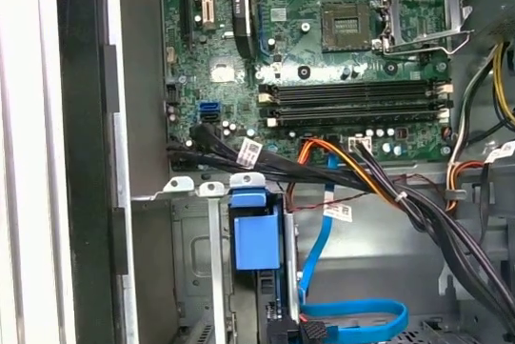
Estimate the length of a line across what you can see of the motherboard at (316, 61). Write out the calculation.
Real size ≈ 24.6 cm
Endpoints: (166, 61), (448, 61)
Apparent size = 448 - 166 = 282 px
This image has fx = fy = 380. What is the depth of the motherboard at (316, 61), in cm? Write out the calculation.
Distance from the camera = focal length × real size / apparent size = 380 × 24.6 / 282 = 33.1 cm
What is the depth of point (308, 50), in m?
0.328
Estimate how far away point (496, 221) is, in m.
0.333
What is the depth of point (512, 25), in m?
0.279
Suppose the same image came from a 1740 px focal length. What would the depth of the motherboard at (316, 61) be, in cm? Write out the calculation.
Distance from the camera = focal length × real size / apparent size = 1740 × 24.6 / 282 = 151.8 cm
